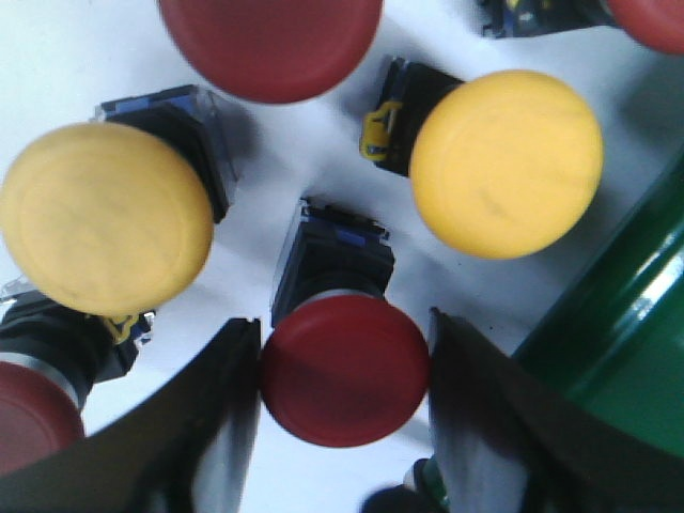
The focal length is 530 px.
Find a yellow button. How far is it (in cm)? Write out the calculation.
Location: (507, 159)
Endpoints: (410, 164), (602, 164)
Apparent size = 602 - 410 = 192 px
Real size: about 3.8 cm
Depth = focal length * real size / apparent size = 530 * 3.8 / 192 = 10.5 cm
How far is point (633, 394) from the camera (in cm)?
13.2
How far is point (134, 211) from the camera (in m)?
0.098
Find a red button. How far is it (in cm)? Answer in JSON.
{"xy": [345, 362], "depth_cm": 11.3}
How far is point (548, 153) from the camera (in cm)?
10.3
